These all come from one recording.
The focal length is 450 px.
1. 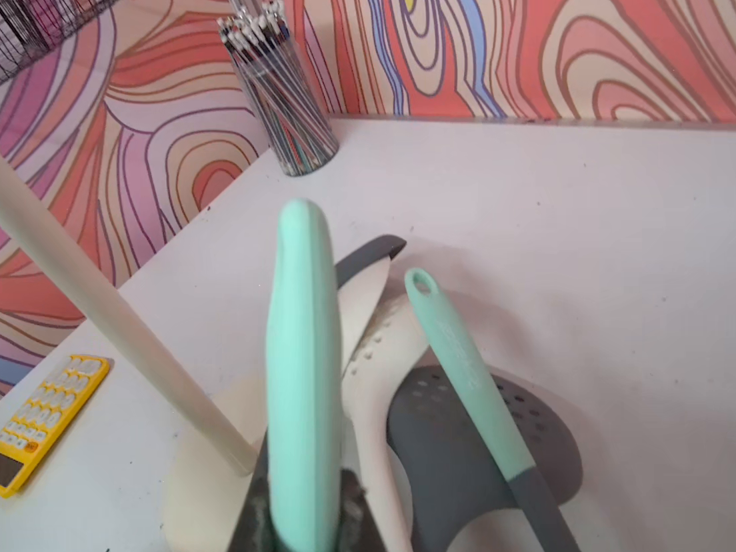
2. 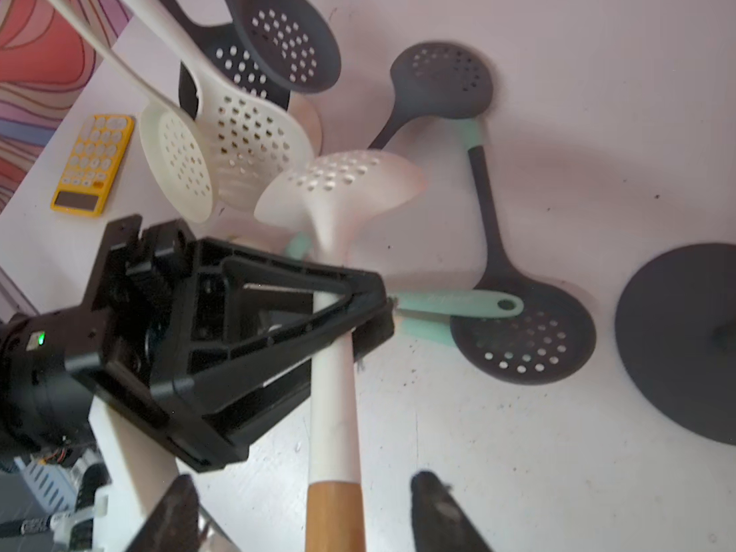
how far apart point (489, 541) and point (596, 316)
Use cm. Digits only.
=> 19.5
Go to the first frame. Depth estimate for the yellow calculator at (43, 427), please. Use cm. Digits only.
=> 40.7
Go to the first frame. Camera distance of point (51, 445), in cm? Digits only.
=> 40.6
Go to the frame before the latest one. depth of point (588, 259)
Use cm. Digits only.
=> 35.7
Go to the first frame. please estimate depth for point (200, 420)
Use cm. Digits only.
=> 27.7
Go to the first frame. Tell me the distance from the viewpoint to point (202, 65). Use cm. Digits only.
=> 62.2
